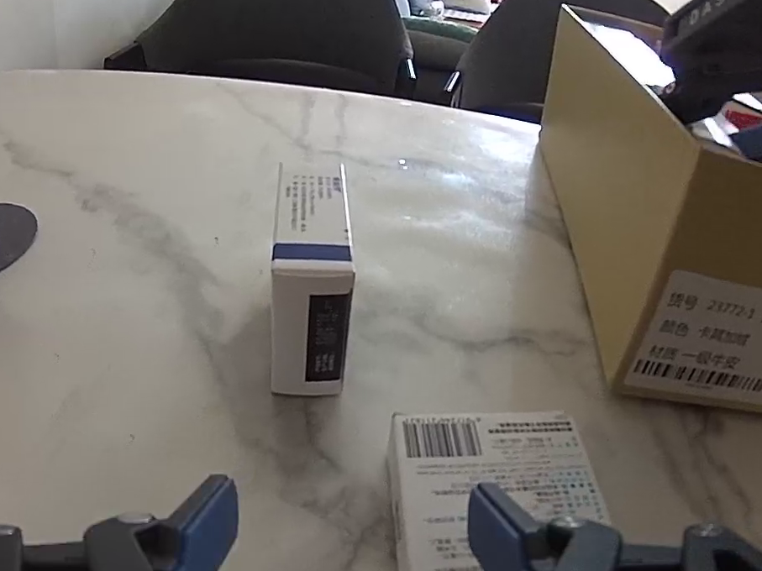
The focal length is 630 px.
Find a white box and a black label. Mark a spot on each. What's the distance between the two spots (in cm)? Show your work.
White box: at (313, 244), depth ≈ 21.4 cm
Black label: at (328, 316), depth ≈ 21.4 cm
Gap across the image ≈ 2.5 cm
Depth gap = 21.4 - 21.4 = 0.0 cm
Total distance = sqrt(gap across the image^2 + depth gap^2) = sqrt(2.5^2 + 0.0^2) = 2.5 cm
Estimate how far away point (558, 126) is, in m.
0.393
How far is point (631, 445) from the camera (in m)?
0.233
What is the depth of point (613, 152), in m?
0.266
